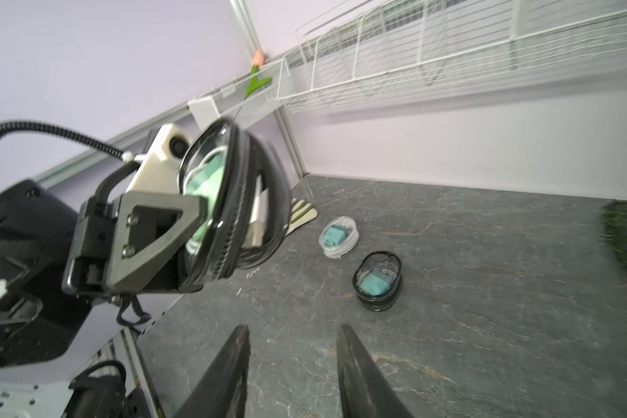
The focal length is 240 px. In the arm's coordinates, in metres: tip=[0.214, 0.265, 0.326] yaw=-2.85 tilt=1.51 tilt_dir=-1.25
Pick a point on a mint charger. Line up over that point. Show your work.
Mint charger: at (206, 183)
Spot straight below the gripper: below the picture
Offset right in the picture ≈ -0.040 m
Offset up in the picture ≈ 0.080 m
Picture right, in the arm's axes = (cos(yaw), sin(yaw)) = (cos(-2.85), sin(-2.85)) = (-0.958, -0.287)
Picture up, in the arm's axes = (-sin(yaw), cos(yaw)) = (0.287, -0.958)
Move = offset right · picture right + offset up · picture up = -0.040 · (-0.958, -0.287) + 0.080 · (0.287, -0.958) = (0.061, -0.065) m
Target = tip + move = (0.214, 0.265) + (0.061, -0.065) = (0.275, 0.200) m
Length of the move = √(0.061² + (-0.065)²) = 0.089 m
Lined up to begin with (within 0.02 m)? 0.089 ≥ 0.02, so no
